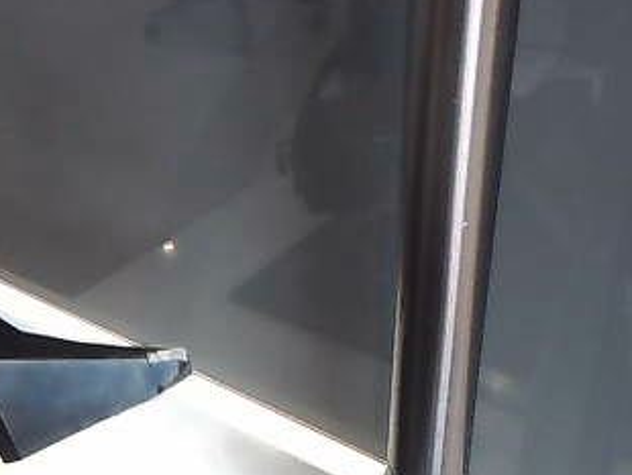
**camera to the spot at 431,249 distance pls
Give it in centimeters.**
22.5 cm

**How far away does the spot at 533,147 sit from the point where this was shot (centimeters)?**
28.9 cm

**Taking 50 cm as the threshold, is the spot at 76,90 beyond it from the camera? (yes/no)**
no

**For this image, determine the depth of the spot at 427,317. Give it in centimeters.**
23.6 cm

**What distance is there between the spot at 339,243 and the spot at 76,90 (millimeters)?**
142 mm

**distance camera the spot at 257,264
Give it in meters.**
0.390 m

